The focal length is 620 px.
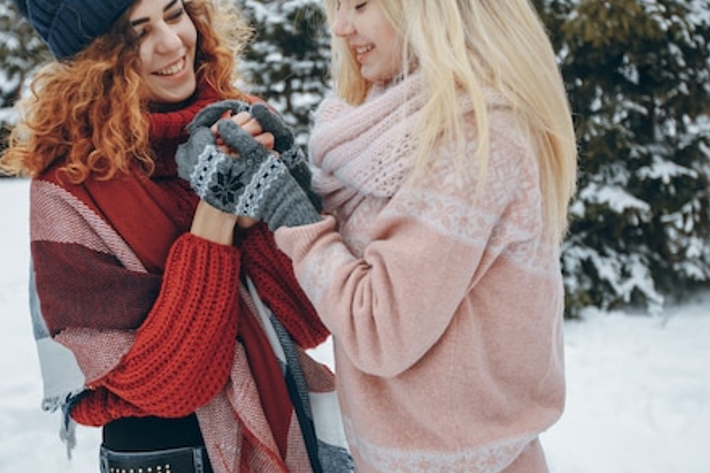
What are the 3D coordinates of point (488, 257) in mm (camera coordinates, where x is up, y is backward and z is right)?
(-36, -1100, 235)

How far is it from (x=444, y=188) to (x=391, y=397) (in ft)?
1.42

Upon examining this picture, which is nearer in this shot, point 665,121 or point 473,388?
point 473,388

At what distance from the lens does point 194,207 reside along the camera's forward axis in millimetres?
1449

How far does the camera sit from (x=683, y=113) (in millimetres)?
4667

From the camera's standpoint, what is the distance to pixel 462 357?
1.13m

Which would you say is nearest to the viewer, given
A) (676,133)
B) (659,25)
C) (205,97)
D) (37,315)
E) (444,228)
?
(444,228)

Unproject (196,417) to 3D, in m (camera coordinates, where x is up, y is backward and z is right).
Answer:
(-0.41, -1.40, -0.36)

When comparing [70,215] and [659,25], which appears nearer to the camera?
[70,215]

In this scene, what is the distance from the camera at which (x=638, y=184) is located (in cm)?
461

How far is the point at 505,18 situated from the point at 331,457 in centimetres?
106

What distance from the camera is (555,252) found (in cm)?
121

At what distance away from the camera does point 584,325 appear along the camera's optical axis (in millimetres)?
4551

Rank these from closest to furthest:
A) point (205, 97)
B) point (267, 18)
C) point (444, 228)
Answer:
point (444, 228) → point (205, 97) → point (267, 18)

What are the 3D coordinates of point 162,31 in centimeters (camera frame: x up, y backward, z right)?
(49, -145, -46)

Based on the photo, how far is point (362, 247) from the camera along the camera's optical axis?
47.8 inches

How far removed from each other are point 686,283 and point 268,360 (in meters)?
4.61

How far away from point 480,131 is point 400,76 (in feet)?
0.85

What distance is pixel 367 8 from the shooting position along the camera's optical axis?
1204 mm

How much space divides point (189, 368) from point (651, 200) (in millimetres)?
4239

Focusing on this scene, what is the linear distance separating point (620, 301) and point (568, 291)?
19.1 inches

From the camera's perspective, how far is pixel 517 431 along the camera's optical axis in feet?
3.93
